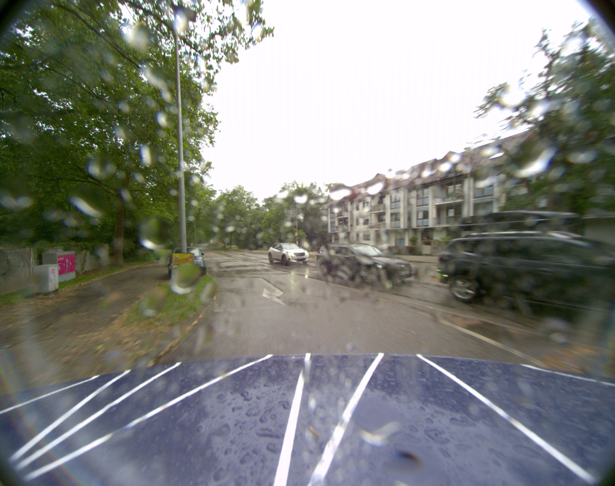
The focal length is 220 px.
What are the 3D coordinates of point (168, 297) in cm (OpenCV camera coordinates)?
(-403, 150, 621)

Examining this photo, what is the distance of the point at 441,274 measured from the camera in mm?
5596

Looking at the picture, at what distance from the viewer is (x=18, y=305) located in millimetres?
6009

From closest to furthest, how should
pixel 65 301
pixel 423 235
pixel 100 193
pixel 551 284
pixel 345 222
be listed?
1. pixel 551 284
2. pixel 65 301
3. pixel 100 193
4. pixel 423 235
5. pixel 345 222

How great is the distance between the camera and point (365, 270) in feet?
26.2

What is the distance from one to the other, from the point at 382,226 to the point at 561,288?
29865 mm

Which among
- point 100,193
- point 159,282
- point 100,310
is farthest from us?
point 100,193

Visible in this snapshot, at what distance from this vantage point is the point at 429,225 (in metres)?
27.6

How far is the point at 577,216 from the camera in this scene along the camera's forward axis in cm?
1452

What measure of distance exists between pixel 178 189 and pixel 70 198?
23781 mm

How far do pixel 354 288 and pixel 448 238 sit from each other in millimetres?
20203

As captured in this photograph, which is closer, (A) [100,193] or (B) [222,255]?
(A) [100,193]

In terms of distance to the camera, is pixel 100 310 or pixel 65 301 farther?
pixel 65 301

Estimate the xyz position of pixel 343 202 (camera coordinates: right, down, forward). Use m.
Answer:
(6.55, -8.01, 40.50)

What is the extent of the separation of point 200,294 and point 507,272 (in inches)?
315

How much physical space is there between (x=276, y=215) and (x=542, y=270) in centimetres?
4666

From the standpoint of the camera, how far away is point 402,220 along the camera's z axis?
29.8 meters

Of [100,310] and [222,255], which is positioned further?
[222,255]

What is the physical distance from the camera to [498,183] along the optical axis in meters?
21.2

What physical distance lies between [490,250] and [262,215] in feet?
189

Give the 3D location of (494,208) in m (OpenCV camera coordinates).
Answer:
(18.52, -3.67, 21.54)

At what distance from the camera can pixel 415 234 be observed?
3022 cm

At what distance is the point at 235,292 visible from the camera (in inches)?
308
